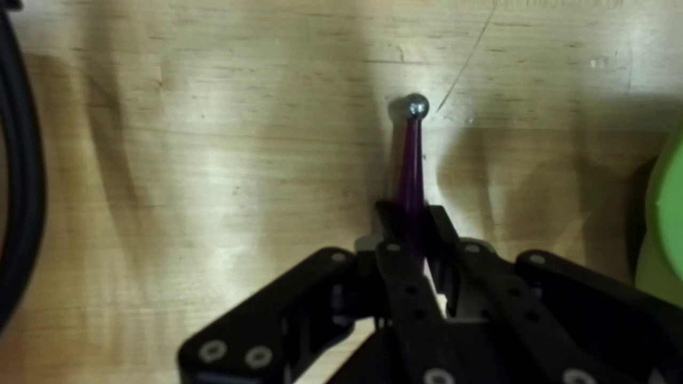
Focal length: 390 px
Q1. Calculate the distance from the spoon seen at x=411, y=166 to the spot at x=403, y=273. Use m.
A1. 0.065

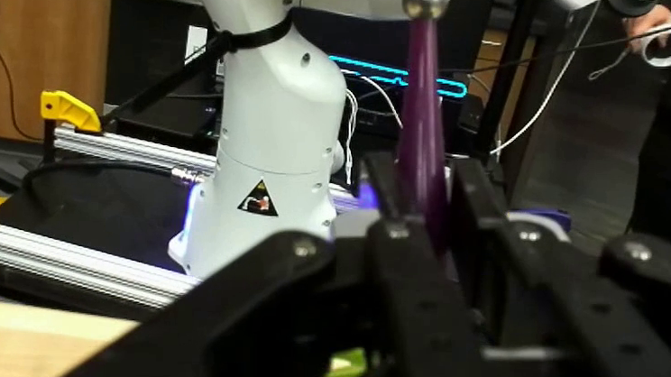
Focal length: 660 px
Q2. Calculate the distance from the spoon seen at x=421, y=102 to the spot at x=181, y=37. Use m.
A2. 2.182

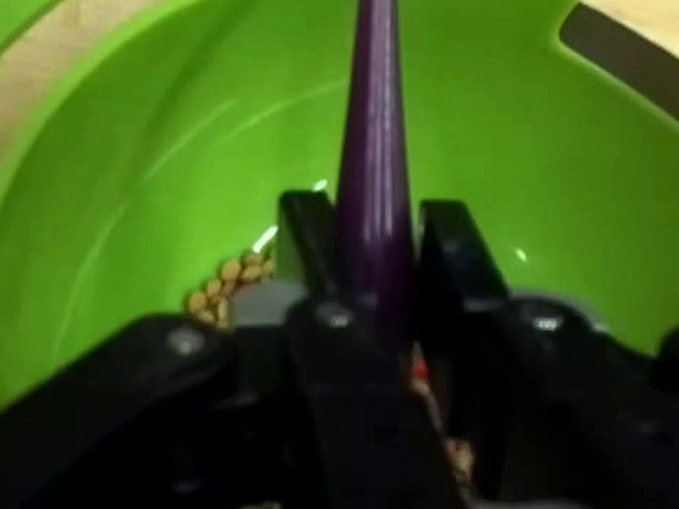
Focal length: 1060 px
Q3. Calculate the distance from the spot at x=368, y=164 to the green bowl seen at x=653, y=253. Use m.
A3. 0.105

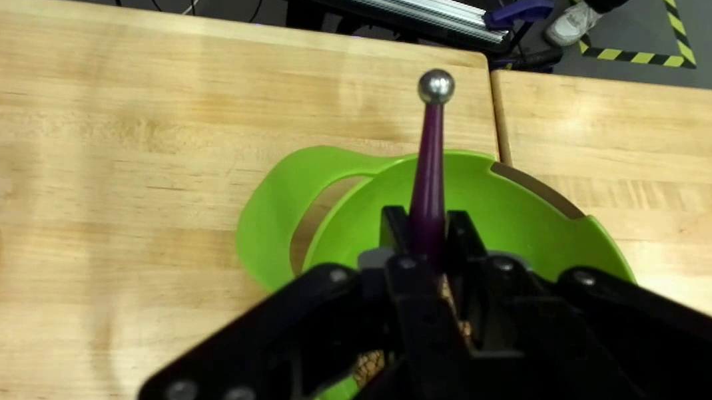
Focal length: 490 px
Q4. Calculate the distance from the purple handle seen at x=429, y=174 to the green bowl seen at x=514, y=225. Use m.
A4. 0.167

